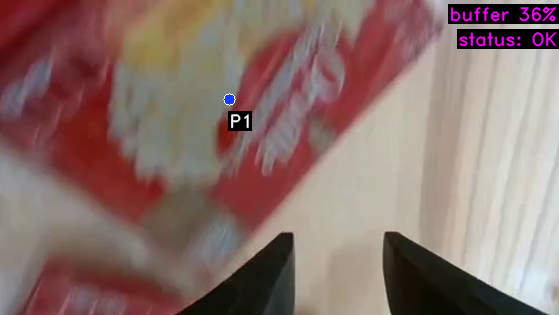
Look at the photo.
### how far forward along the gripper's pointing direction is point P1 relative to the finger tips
around 4.8cm

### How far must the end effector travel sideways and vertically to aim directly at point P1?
4.1cm to the left, 3.5cm up

